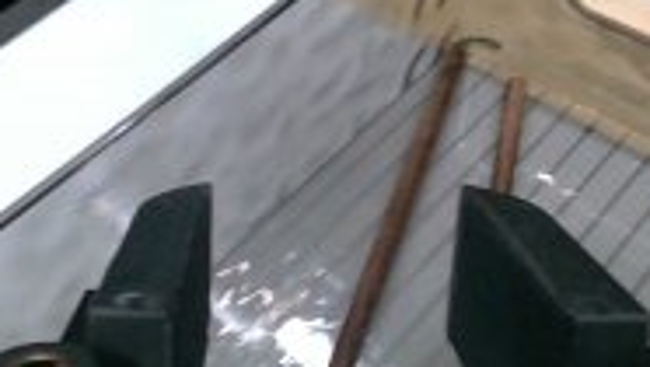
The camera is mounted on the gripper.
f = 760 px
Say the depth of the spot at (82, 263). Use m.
0.186
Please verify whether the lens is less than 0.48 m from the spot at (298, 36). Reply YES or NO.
YES
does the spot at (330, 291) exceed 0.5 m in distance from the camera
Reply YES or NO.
NO
